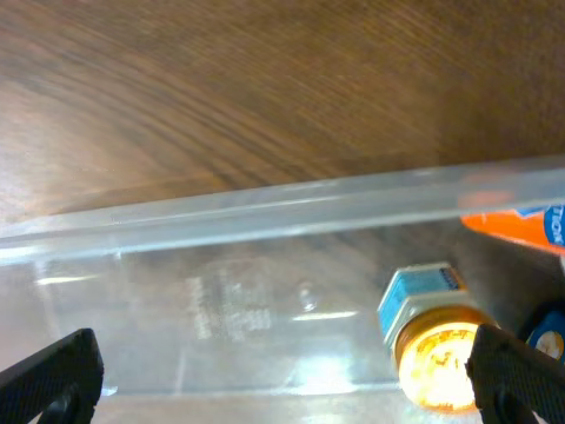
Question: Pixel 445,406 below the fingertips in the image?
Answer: yes

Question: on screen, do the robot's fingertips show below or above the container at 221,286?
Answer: below

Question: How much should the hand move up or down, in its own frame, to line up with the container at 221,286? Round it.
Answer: 5 cm down

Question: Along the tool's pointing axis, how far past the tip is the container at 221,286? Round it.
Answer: about 9 cm

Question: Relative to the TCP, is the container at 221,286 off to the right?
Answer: no

